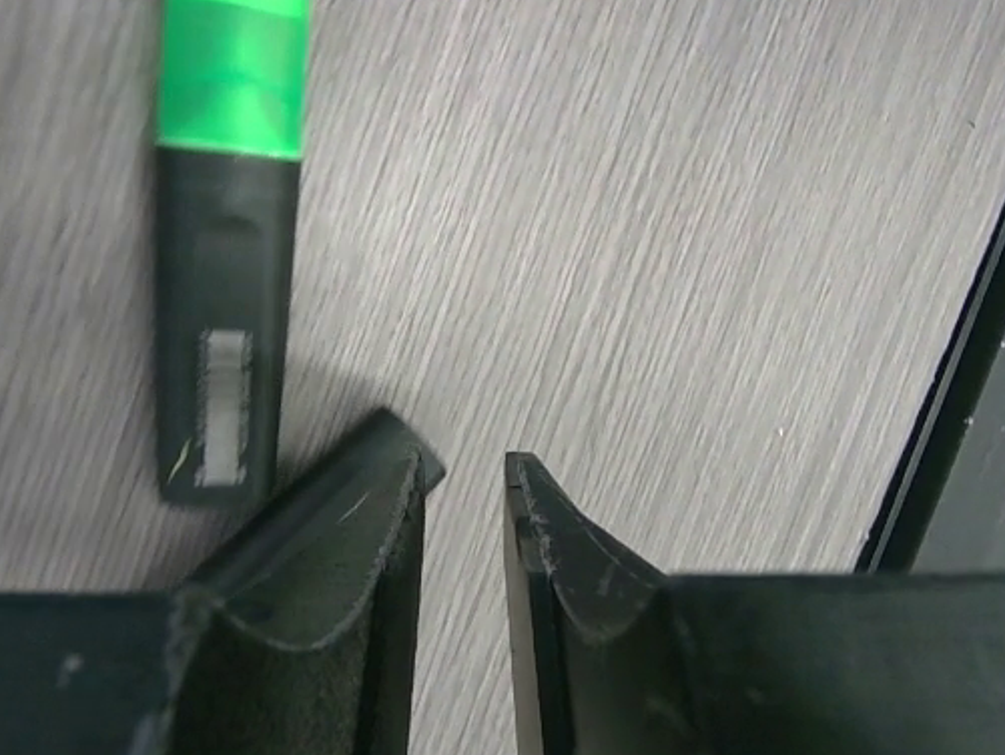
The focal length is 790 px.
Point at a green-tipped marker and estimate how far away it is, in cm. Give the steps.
Position in the image: (233, 41)
Endpoints: (156, 233), (294, 241)
Apparent span = sqrt((294 - 156)^2 + (241 - 233)^2) = 138 px
Actual span: about 2.6 cm
Distance from the camera = focal length * actual span / apparent span = 790 * 2.6 / 138 = 14.9 cm
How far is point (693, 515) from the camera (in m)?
0.23
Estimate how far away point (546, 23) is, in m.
0.18
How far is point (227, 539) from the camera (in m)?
0.18
